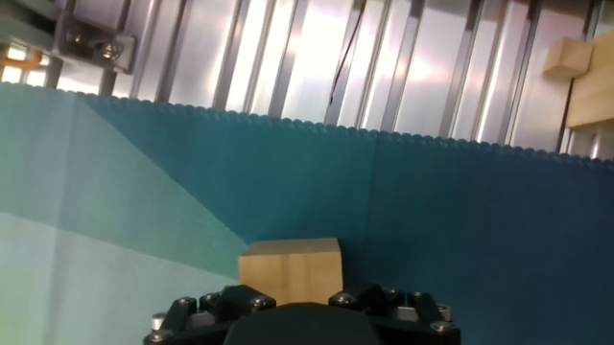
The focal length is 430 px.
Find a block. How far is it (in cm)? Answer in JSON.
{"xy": [289, 267], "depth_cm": 24.3}
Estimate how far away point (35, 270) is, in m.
0.30
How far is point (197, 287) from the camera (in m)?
0.30
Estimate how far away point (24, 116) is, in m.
0.31
